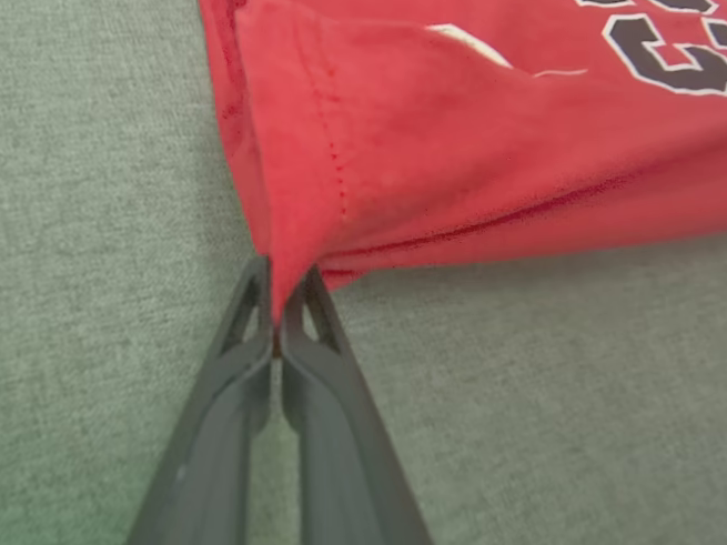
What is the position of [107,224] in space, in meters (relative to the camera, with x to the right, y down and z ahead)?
(-0.058, -0.011, 0.115)

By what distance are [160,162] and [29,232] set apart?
1.39 inches

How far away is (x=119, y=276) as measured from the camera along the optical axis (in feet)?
0.36

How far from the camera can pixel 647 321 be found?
157 mm

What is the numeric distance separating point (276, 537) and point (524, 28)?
185mm

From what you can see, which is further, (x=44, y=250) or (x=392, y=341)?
(x=392, y=341)

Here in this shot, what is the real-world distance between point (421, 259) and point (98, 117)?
8.9 centimetres

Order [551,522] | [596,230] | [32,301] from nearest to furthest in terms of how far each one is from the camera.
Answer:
[32,301] → [551,522] → [596,230]

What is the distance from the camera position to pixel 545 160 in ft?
0.51

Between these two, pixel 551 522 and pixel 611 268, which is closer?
pixel 551 522

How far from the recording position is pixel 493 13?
0.20 meters

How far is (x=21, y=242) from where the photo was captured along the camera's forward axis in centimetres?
10.6

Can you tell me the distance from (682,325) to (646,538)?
59 mm

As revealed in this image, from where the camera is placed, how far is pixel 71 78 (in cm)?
13.0

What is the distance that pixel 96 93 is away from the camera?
5.12 inches

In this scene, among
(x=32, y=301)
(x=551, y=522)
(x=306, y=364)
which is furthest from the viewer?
(x=551, y=522)

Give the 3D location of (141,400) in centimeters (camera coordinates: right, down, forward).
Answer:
(-4.4, 2.6, 10.2)

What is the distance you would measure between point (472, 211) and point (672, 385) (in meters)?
0.07

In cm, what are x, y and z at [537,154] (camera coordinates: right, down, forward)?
(4.6, -3.2, 15.4)

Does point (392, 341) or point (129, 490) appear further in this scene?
point (392, 341)

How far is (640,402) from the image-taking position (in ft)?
0.47

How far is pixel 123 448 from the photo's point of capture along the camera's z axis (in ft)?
0.32

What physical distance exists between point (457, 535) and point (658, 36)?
20.1 cm
